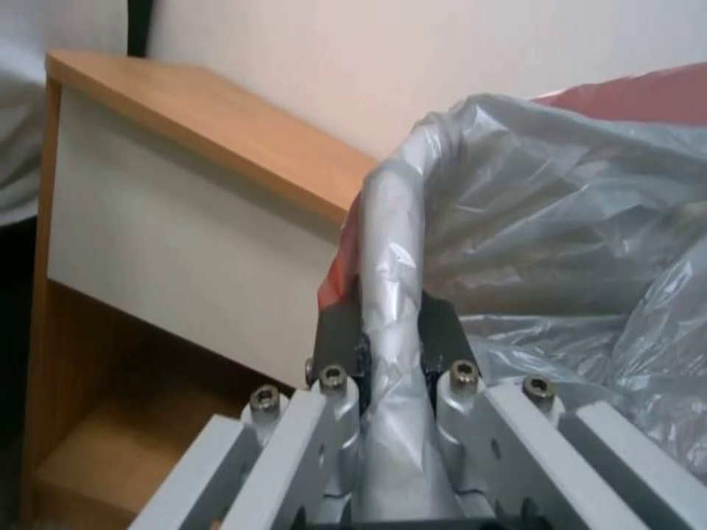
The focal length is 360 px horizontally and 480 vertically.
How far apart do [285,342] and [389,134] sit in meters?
0.40

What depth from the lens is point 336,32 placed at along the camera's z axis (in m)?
0.63

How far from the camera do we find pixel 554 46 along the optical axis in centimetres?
61.8

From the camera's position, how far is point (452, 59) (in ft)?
2.05

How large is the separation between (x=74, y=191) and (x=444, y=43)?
56.2 cm

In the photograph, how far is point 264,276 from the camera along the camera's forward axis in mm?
375

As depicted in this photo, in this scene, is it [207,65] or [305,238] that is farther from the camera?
[207,65]

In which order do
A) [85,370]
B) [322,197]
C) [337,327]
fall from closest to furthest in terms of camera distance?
1. [337,327]
2. [322,197]
3. [85,370]

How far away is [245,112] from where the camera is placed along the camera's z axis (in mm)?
488

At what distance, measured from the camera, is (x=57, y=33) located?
0.41 meters

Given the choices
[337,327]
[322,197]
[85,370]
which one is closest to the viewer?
[337,327]

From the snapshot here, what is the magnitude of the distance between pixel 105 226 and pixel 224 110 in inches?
6.54

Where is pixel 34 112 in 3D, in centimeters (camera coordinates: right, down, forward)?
(-35.3, -12.9, 39.5)

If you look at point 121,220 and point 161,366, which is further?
point 161,366

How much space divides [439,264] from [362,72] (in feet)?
1.74

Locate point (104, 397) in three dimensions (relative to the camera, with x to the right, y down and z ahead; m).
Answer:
(-0.382, 0.150, 0.546)

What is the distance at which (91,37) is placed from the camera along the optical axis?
459 millimetres

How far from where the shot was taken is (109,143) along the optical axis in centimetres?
34.0

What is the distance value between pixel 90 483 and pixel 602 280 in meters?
0.58

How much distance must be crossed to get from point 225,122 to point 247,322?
0.17 metres

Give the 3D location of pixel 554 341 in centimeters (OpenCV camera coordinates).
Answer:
(10.9, 3.0, 19.3)

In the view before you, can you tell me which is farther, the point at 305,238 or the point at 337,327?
the point at 305,238

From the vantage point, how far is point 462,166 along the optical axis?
0.17 meters
